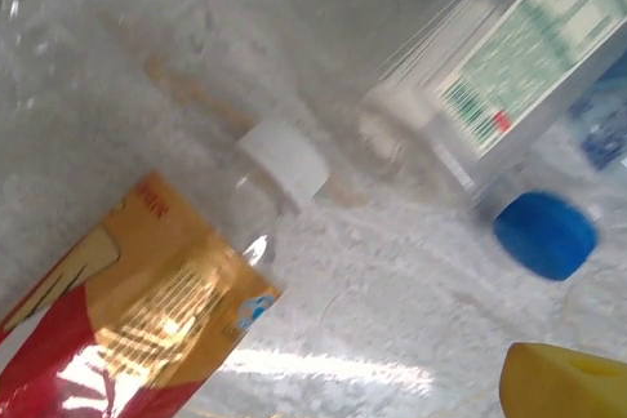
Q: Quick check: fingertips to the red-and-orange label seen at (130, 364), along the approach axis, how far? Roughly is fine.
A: About 3 centimetres, forward only.
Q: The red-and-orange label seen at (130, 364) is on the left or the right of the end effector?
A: Confirmed: left.
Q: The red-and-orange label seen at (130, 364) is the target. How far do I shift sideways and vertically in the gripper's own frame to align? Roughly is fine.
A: The gripper should go 3 centimetres to the left and 3 centimetres down.
